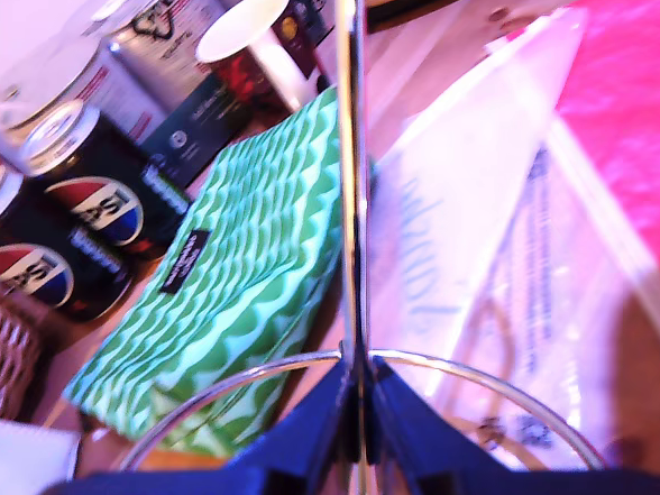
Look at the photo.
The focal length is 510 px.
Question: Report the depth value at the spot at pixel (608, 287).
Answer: 207 mm.

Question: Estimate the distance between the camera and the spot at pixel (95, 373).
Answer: 304 mm.

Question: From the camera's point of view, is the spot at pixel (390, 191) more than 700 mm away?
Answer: No.

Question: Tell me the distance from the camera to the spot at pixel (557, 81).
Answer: 290 mm.

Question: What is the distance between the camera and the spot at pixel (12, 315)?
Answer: 364 mm.

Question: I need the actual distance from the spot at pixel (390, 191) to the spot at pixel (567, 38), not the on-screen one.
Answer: 139 mm.

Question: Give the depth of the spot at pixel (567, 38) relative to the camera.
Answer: 305 mm.

